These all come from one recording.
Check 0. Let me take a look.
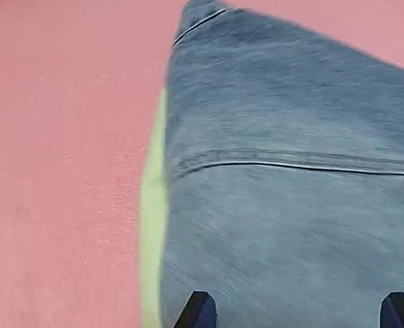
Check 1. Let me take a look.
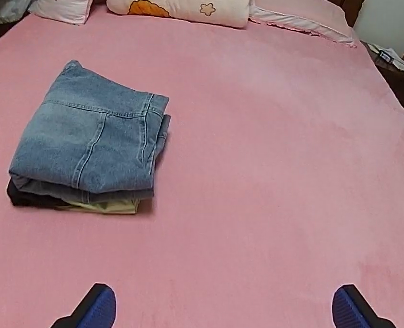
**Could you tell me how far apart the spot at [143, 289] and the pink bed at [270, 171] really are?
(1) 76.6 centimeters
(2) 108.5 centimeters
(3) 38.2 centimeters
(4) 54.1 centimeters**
(3) 38.2 centimeters

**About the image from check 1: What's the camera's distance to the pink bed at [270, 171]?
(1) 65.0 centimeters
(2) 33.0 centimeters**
(1) 65.0 centimeters

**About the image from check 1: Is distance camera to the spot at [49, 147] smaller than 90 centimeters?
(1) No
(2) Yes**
(2) Yes

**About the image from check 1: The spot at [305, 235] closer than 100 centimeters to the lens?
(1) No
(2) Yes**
(2) Yes

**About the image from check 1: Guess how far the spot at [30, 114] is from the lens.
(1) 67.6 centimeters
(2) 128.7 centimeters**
(1) 67.6 centimeters

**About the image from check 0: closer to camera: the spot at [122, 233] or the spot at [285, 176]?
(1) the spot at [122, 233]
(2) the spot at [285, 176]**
(2) the spot at [285, 176]

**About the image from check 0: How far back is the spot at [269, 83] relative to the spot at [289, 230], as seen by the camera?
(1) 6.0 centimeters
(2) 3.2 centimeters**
(1) 6.0 centimeters

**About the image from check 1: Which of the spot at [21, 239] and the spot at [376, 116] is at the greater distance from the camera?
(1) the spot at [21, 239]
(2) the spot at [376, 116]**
(2) the spot at [376, 116]

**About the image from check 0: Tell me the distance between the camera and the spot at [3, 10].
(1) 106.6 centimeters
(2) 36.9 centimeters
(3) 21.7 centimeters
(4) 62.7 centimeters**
(4) 62.7 centimeters

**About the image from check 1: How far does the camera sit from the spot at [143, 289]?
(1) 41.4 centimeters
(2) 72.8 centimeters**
(1) 41.4 centimeters

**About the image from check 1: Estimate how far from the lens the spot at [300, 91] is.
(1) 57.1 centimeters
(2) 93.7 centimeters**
(2) 93.7 centimeters

